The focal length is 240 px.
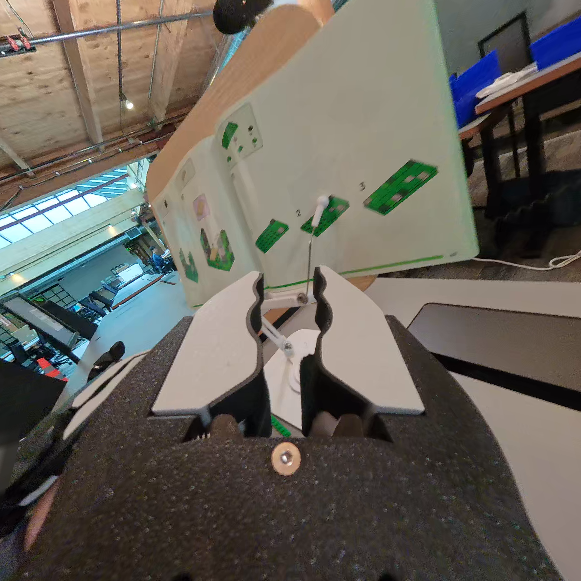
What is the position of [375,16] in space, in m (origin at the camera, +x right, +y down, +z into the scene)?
(0.051, -0.165, 0.146)

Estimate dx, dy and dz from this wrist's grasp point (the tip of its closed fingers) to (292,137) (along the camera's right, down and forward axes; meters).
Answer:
(0.003, -0.116, 0.057)

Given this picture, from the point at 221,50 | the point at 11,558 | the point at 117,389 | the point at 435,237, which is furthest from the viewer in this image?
the point at 221,50

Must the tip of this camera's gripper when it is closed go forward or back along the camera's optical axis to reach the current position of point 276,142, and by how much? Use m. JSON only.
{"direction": "forward", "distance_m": 0.066}

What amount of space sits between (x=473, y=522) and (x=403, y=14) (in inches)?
8.76

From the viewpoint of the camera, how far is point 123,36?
3.17 m

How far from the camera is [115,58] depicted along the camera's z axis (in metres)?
3.41

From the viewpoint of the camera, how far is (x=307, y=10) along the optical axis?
0.17m

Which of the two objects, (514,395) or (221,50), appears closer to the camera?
(514,395)

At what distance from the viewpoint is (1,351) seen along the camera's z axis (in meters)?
4.09

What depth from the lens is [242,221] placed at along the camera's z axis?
0.887 ft

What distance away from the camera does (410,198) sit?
16.8cm

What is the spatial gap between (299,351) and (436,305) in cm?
23.5

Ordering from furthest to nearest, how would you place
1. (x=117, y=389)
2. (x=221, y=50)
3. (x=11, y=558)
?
(x=221, y=50), (x=11, y=558), (x=117, y=389)

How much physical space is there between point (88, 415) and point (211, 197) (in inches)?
9.27

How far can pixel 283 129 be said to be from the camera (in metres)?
0.20

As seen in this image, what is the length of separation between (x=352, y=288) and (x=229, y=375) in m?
0.06

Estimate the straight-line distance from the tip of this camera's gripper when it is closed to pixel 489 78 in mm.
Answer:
1747

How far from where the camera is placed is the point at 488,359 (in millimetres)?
270

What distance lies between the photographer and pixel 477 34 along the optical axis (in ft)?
7.78

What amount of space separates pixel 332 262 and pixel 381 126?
0.341ft

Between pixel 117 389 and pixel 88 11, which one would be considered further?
pixel 88 11

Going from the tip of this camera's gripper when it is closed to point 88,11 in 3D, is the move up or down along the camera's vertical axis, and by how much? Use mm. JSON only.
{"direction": "up", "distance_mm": 3001}

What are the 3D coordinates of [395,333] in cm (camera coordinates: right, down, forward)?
(3.7, 1.5, 8.6)

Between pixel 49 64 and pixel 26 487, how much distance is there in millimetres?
4822

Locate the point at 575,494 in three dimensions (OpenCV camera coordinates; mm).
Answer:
(196, 140, 167)
